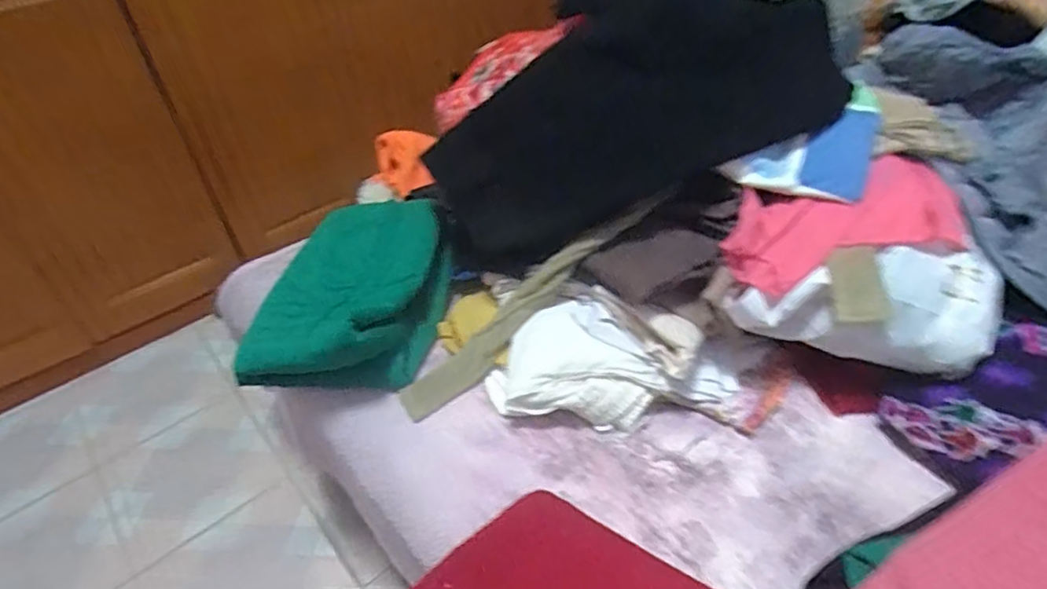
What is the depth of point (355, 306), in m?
0.746
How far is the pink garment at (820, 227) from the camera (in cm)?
65.3
